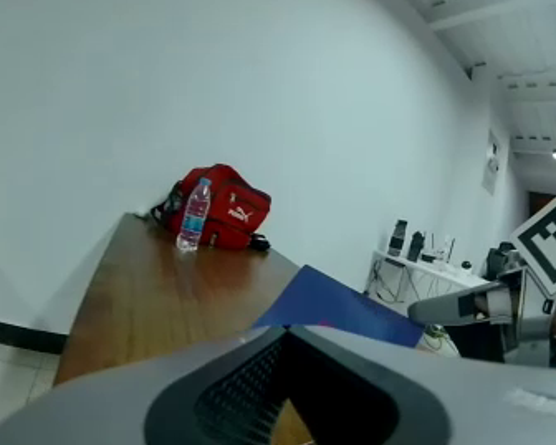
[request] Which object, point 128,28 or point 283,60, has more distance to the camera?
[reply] point 283,60
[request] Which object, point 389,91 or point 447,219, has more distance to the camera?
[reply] point 447,219
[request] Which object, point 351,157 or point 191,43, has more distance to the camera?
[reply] point 351,157
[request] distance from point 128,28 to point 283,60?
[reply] 0.70 m
